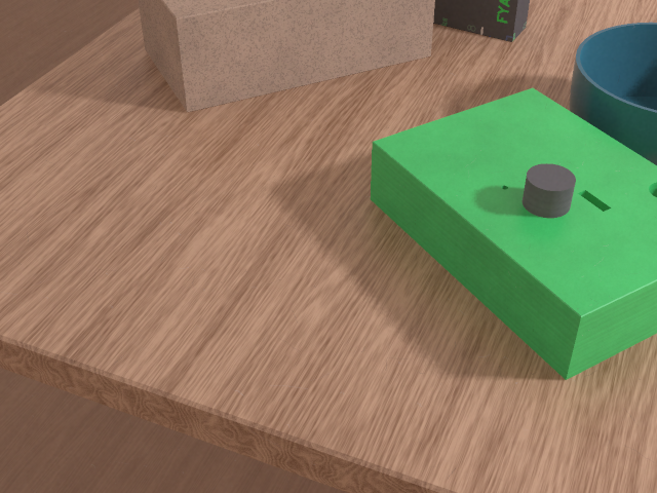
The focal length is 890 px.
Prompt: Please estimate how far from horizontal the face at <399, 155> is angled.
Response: approximately 1 degree

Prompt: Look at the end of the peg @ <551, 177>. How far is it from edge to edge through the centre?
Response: approximately 28 mm

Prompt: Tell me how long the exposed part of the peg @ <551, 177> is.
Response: approximately 19 mm

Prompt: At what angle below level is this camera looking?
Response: approximately 39 degrees

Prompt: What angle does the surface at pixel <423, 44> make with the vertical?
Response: approximately 0 degrees

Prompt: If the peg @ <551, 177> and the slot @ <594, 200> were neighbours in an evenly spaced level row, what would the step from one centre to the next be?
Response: approximately 29 mm

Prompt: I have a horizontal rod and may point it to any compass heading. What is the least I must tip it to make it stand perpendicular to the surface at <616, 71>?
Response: approximately 6 degrees

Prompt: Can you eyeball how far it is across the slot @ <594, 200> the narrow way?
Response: approximately 7 mm

